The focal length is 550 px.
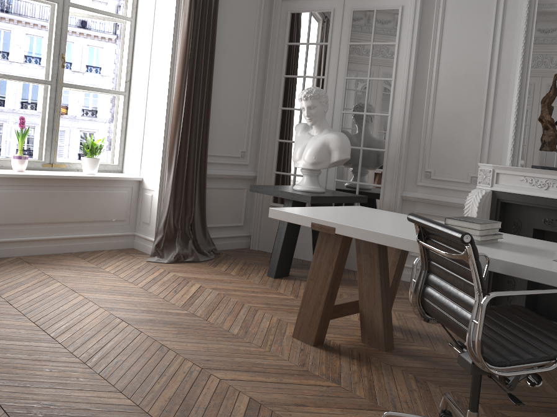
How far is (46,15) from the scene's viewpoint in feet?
24.5

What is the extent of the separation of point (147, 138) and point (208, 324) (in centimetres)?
241

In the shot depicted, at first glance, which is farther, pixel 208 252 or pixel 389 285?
pixel 208 252

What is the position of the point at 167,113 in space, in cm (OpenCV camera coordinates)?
(-102, -87, 502)

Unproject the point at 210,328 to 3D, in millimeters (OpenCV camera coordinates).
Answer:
(-409, 716, 3393)

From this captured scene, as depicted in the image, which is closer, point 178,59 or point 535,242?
point 535,242

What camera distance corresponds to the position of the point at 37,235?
4765 mm

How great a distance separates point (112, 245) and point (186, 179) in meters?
0.93

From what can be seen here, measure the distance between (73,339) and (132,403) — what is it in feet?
2.61

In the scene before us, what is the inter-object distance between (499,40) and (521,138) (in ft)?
2.86

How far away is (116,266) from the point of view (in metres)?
4.66

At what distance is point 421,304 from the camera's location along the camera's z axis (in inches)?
89.7

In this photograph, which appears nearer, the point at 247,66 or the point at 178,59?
the point at 178,59

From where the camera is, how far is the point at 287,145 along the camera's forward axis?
561 cm

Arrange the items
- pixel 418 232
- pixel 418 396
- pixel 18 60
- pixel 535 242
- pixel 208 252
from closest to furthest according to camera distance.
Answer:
pixel 418 232 < pixel 418 396 < pixel 535 242 < pixel 208 252 < pixel 18 60

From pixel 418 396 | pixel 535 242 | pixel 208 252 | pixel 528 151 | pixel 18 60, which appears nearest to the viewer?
pixel 418 396

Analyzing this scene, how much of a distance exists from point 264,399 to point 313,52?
12.3ft

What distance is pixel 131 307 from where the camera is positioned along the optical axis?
3649mm

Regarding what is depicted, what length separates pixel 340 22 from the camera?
521 cm

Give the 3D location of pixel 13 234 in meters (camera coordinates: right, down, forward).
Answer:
(-2.18, 0.21, 4.63)

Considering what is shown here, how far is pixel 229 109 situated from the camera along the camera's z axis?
5.51 m

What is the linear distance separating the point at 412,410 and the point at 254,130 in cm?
375

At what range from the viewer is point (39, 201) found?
4726 millimetres
